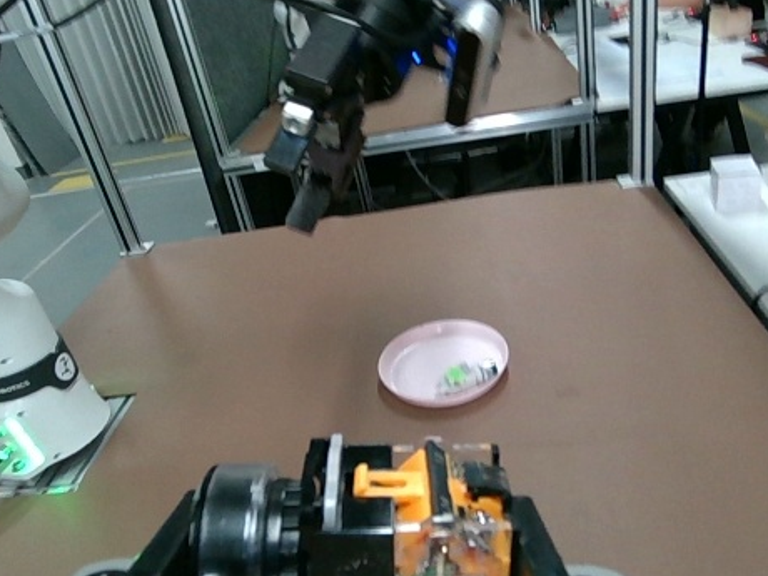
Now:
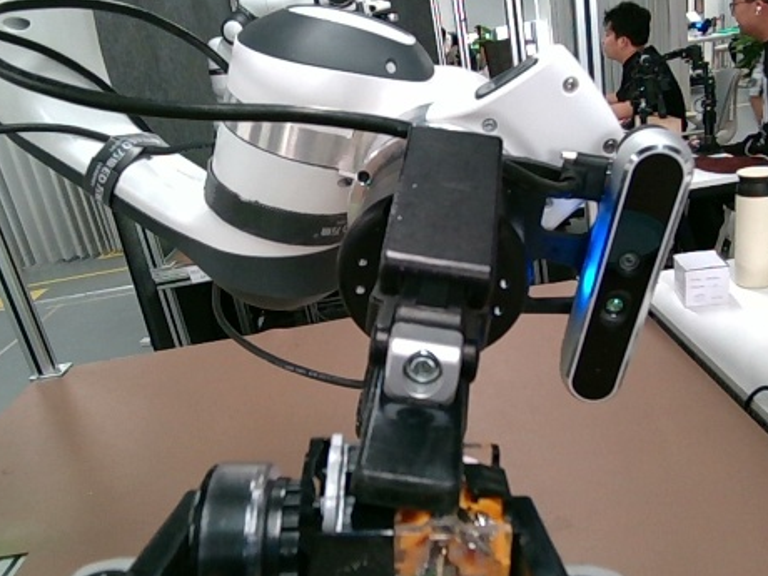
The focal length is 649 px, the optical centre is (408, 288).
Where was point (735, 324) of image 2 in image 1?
[760, 229]
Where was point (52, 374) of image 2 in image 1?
[139, 252]
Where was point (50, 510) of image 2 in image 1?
[150, 362]
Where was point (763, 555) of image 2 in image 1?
[735, 424]
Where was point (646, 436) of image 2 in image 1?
[656, 325]
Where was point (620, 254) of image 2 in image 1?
moved
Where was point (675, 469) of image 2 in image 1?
[675, 354]
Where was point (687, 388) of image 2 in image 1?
[700, 285]
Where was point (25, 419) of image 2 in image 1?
[120, 289]
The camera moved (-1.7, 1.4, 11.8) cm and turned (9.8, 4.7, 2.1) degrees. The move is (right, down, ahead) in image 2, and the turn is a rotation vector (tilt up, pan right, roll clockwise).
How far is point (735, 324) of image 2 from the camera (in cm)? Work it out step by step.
Match in image 1: (760, 229)
Lens distortion: small
Without the rotation = (760, 229) rotated by (-9.8, -4.7, -2.1) degrees = (693, 329)
Parallax in x = 693 − 735 = -42 px
Pixels from centre = 693 − 408 = 285 px
Depth = (focal length × move right − pixels from centre × move ahead) ÷ parallax = (649 × (-1.7) − 285 × 11.8) ÷ (-42) = (-1103.3 − 3363) ÷ (-42) = -4466.3 ÷ (-42) = 106.3 cm
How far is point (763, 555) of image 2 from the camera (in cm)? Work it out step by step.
Match in image 1: (735, 424)
Lens distortion: small
Without the rotation = (735, 424) rotated by (-9.8, -4.7, -2.1) degrees = (692, 526)
Parallax in x = 692 − 763 = -71 px
Pixels from centre = 692 − 408 = 284 px
Depth = (focal length × move right − pixels from centre × move ahead) ÷ parallax = (649 × (-1.7) − 284 × 11.8) ÷ (-71) = (-1103.3 − 3351.2) ÷ (-71) = -4454.5 ÷ (-71) = 62.7 cm
